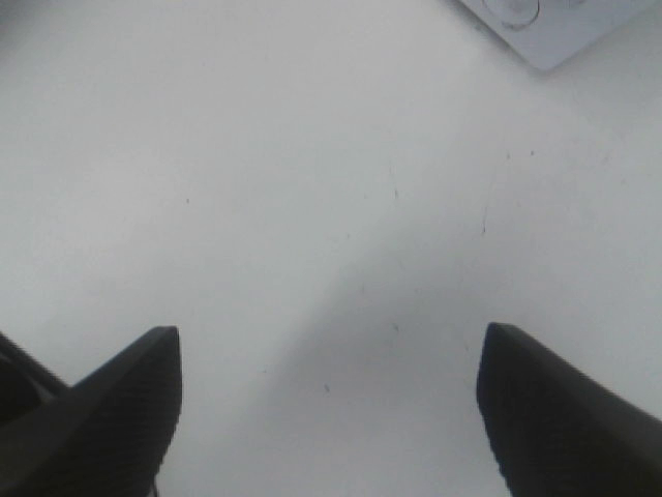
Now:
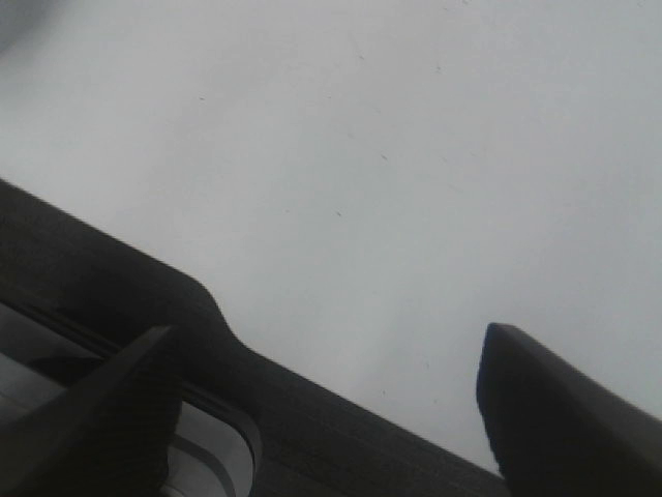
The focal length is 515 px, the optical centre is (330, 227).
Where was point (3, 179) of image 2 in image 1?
out of view
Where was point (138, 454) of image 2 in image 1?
on the gripper
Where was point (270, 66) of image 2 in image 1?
[294, 190]
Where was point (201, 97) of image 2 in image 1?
[197, 208]
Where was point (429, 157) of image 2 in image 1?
[453, 355]
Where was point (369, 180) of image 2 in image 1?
[376, 367]
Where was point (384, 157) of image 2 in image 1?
[400, 342]
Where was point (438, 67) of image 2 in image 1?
[490, 244]
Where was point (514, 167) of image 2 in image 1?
hidden
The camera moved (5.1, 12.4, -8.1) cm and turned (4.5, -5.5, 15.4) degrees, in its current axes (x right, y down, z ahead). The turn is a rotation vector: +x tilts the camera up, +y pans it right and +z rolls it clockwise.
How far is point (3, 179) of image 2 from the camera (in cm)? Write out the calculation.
Match in image 1: out of view, so can't triangulate
Depth by eye: about 37.3 cm
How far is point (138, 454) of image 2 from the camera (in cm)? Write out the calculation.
Match in image 1: it moves with the camera, so can't triangulate
Depth by eye: about 9.5 cm
